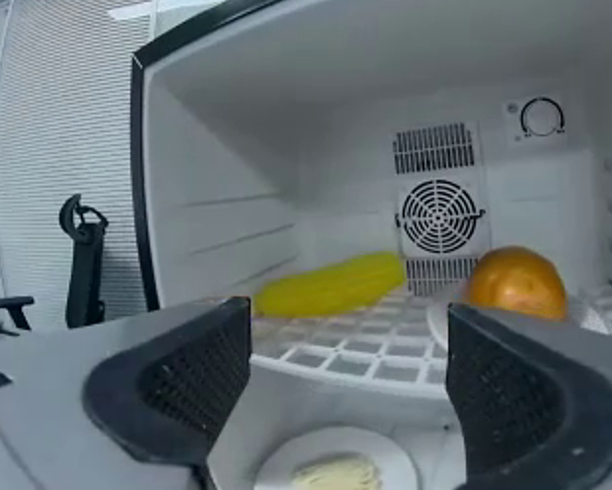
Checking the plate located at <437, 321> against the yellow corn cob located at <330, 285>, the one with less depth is the plate.
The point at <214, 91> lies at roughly two hundred twenty-three millimetres from the camera.
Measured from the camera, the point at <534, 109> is two hundred twenty-three millimetres away.
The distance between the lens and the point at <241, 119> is two hundred seventy-five millimetres.
